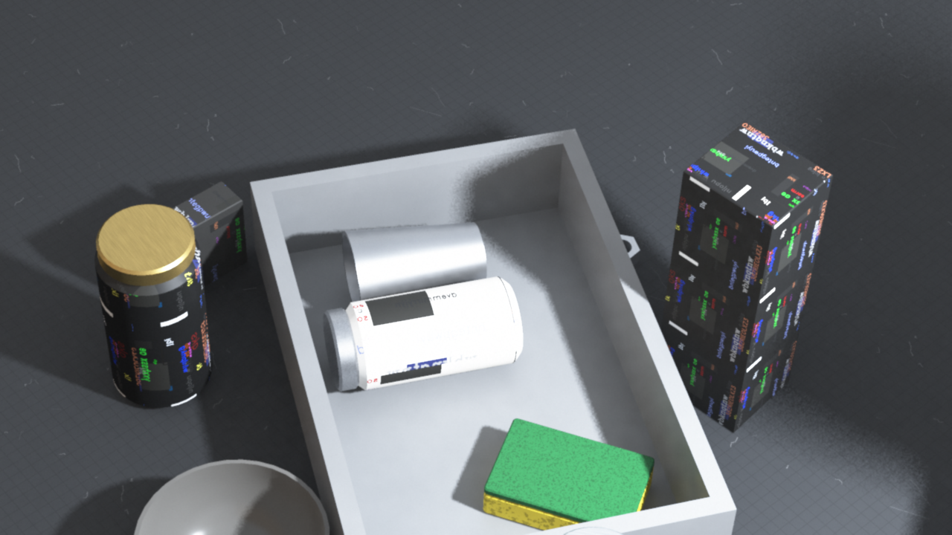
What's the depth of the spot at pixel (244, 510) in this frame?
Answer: Looks like 1.46 meters.
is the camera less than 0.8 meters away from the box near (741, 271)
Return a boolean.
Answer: false
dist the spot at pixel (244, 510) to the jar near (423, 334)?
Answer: Best guess: 0.18 meters.
